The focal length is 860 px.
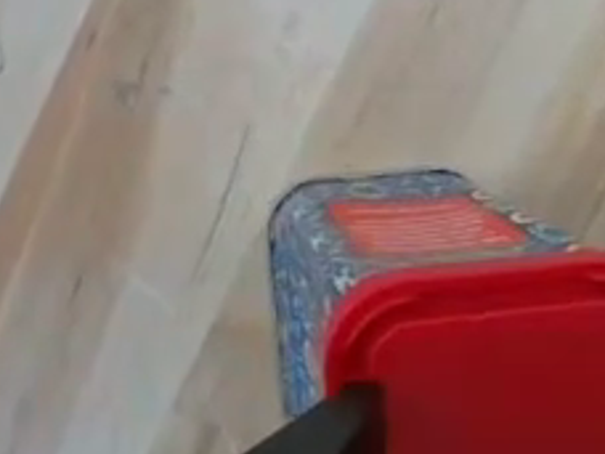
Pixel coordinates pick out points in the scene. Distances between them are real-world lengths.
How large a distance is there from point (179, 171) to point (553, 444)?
9.6 cm

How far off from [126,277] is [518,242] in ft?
0.289

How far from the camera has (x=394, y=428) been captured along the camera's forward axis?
10.5 cm

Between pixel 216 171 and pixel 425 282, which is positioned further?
pixel 216 171

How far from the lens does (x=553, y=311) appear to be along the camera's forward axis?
0.346ft

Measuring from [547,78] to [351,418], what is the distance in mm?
114

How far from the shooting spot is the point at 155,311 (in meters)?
0.182

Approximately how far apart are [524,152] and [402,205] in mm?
45

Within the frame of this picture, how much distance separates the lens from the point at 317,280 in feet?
0.426

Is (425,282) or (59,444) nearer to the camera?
(425,282)

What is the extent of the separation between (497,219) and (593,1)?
0.068 meters

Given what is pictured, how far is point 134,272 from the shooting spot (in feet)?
0.591

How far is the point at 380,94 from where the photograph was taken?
0.178 meters

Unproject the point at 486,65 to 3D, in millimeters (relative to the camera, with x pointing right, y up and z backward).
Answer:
(39, 34, -180)

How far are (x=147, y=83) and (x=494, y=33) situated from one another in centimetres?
7.0

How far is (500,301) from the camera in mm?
106

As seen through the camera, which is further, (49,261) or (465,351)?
(49,261)

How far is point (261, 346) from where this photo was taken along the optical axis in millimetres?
187

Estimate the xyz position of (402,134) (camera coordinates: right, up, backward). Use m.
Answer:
(0.021, 0.019, -0.181)

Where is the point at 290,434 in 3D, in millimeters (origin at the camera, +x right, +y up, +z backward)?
(-1, -21, -89)

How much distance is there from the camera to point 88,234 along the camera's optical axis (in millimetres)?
177
